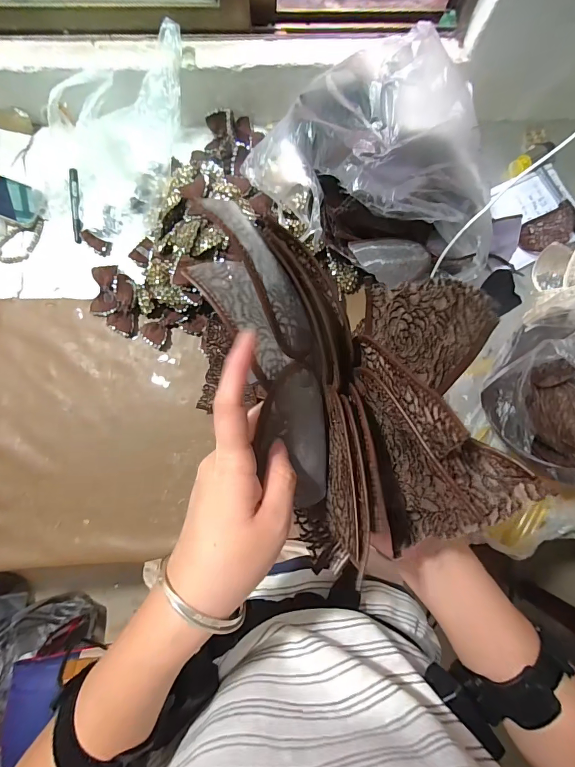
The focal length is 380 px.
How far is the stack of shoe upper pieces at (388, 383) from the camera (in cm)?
25.3
